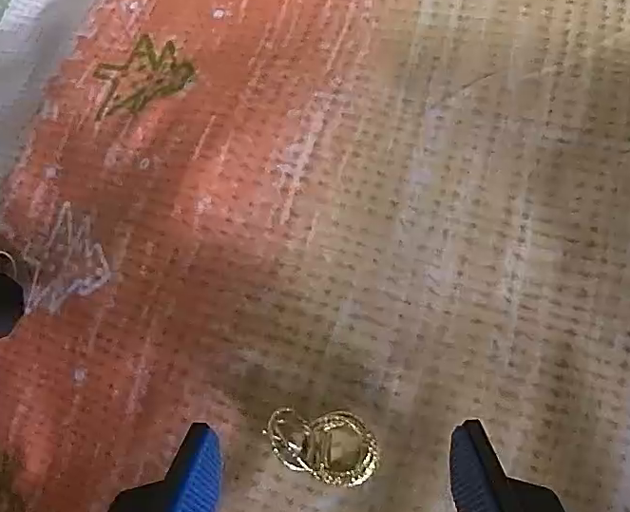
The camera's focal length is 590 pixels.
(1) what is distance of the spot at (189, 98) to the camera
(in centimeters) Roughly is fine. Write numbers in words.
Solution: eighteen centimetres
(2) How far does the camera sit from the spot at (392, 339) in centimeters? Roughly is fine. Write numbers in words.
Solution: fourteen centimetres
(3) Would you say the spot at (605, 31) sits under 9 centimetres away from the camera? (yes/no)
Solution: no
(4) Ranking the spot at (539, 322) and the spot at (174, 208) by distance from the camera, which comes out farther?
Solution: the spot at (174, 208)
(5) Tell me the distance from the camera to the spot at (222, 432). (in centimeters) Roughly is fine. Write numbers in words.
Solution: fourteen centimetres
(6) I want to know how far the spot at (294, 393) is from the camera. (in centimeters) Roughly is fine. Write numbers in words.
Solution: fourteen centimetres
(7) Calculate the distance from the spot at (189, 98) to the spot at (222, 432). (in centimeters) Roughly is fine. Write numbers in words.
Solution: eleven centimetres
